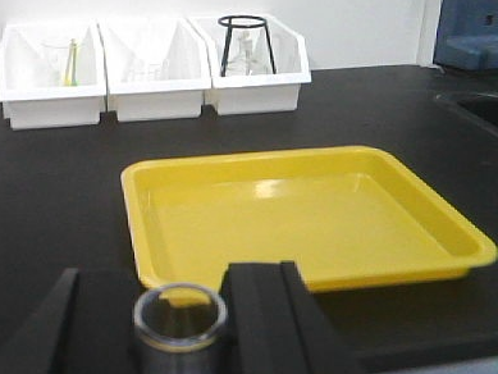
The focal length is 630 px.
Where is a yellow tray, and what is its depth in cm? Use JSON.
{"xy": [346, 213], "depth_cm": 72.5}
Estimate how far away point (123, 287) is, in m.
0.12
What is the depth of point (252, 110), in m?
1.02
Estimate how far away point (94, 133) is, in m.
0.95
